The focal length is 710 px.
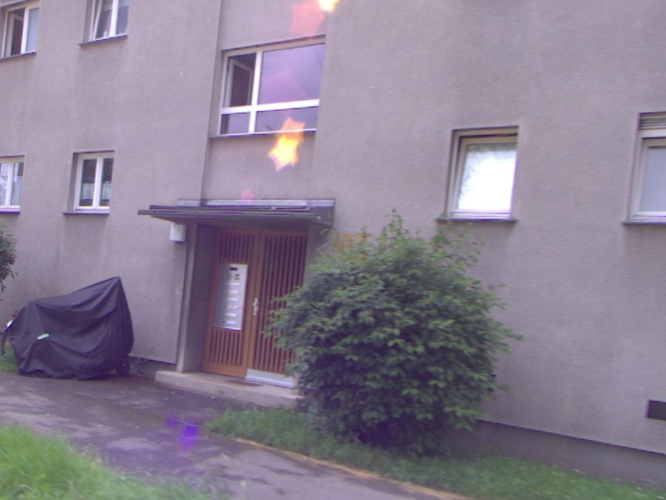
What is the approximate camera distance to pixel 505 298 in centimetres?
811

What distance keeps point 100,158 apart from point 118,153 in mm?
597

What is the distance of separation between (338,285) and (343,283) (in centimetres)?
9

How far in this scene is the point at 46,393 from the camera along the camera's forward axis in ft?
25.4

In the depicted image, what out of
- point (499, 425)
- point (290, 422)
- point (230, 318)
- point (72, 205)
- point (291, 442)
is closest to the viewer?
point (291, 442)

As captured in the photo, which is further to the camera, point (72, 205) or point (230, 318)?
point (72, 205)

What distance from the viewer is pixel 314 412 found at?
297 inches

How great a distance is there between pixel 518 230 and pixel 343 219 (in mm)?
2081

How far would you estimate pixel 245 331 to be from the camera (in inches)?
399

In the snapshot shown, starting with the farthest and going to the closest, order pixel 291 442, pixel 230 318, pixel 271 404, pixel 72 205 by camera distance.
pixel 72 205, pixel 230 318, pixel 271 404, pixel 291 442

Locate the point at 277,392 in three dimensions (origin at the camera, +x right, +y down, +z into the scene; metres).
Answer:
(-0.75, 1.84, 9.44)

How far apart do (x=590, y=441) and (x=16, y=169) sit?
33.7 feet

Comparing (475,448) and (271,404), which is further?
(271,404)

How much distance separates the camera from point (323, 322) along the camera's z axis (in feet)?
20.9

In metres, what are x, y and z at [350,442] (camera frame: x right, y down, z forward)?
(0.16, 1.78, 6.84)

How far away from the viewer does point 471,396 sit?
21.4ft

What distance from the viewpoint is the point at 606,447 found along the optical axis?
296 inches

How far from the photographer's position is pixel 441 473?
6136 millimetres

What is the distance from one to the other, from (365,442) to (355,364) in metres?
1.13

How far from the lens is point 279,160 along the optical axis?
9748mm

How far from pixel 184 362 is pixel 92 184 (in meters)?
4.05

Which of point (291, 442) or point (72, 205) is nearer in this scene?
point (291, 442)

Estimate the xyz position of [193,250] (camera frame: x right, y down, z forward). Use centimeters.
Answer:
(-203, 1, 1020)
